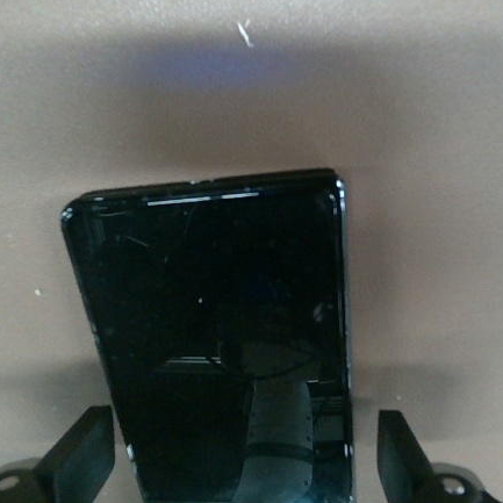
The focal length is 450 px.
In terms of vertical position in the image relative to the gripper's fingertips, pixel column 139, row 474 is further down.
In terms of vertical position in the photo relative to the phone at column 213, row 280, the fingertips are further down.
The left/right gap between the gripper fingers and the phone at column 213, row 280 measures 0.7 centimetres left.
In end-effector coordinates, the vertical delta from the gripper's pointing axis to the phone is 5.8 centimetres up.
